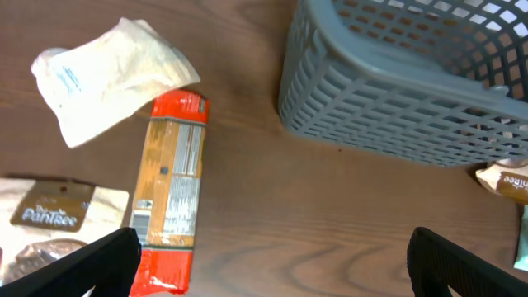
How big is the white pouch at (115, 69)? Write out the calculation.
True span: about 19.4 cm
Endpoints: (48, 105), (166, 42)
Span in pixels = sqrt((166 - 48)^2 + (105 - 42)^2) = 134 px
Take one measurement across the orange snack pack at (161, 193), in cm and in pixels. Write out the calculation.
True span: about 8.6 cm
Endpoints: (135, 191), (198, 197)
Span in pixels = sqrt((198 - 135)^2 + (197 - 191)^2) = 63 px
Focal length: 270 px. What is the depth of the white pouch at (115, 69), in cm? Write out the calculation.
Distance from the camera = focal length * true span / span in pixels = 270 * 19.4 / 134 = 39.1 cm
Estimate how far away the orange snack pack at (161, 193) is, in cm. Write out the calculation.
Distance from the camera = focal length * true span / span in pixels = 270 * 8.6 / 63 = 36.9 cm
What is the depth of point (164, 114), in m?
0.397
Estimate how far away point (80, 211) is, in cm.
34.2
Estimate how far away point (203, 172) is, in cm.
41.8
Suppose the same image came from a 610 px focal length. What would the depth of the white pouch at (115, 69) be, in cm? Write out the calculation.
Distance from the camera = focal length * true span / span in pixels = 610 * 19.4 / 134 = 88.3 cm
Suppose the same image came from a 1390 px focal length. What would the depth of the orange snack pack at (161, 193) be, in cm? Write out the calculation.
Distance from the camera = focal length * true span / span in pixels = 1390 * 8.6 / 63 = 189.7 cm
